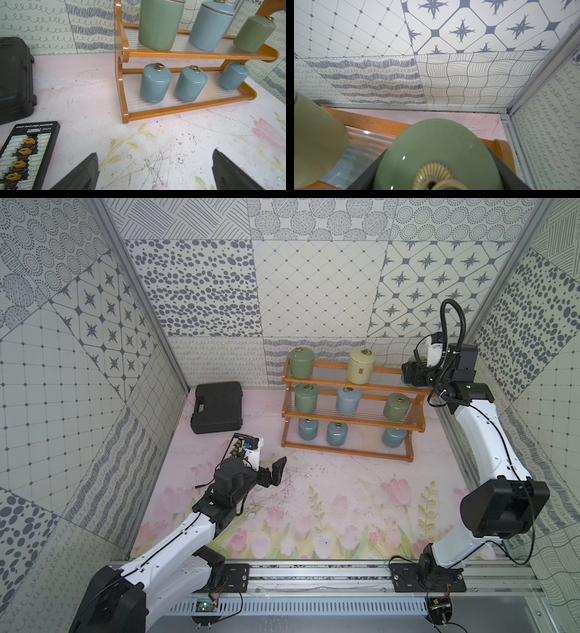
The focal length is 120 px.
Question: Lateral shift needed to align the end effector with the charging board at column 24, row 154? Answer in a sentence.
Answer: The side offset from the fingertips to the charging board at column 24, row 154 works out to 8.7 in to the left.

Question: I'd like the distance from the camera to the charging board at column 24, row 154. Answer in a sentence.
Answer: Along the camera's viewing axis, the charging board at column 24, row 154 is 7.8 in out.

